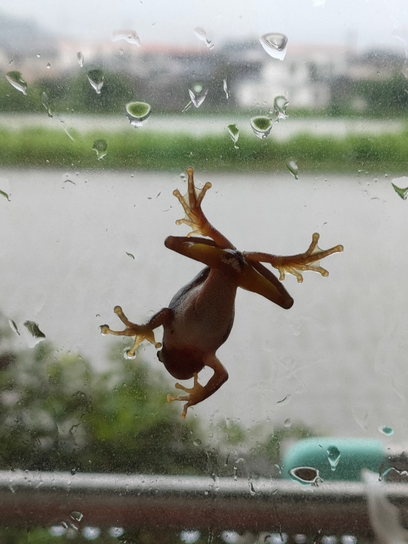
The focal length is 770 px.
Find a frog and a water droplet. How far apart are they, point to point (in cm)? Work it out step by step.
Frog: at (211, 297), depth ≈ 19.3 cm
Water droplet: at (306, 476), depth ≈ 20.3 cm
Gap in the image plane ≈ 5.4 cm
Depth gap = 20.3 - 19.3 = 1.0 cm
Straight-line distance = sqrt(gap in the image plane^2 + depth gap^2) = sqrt(5.4^2 + 1.0^2) = 5.5 cm
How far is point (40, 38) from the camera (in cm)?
20.7
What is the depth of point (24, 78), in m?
0.206
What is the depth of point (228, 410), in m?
0.206
